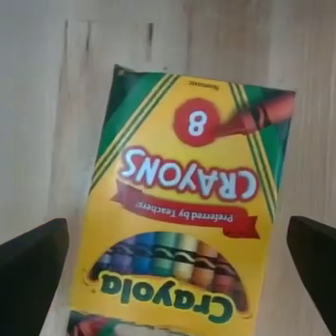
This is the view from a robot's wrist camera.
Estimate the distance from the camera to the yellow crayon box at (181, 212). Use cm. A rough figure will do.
about 12 centimetres
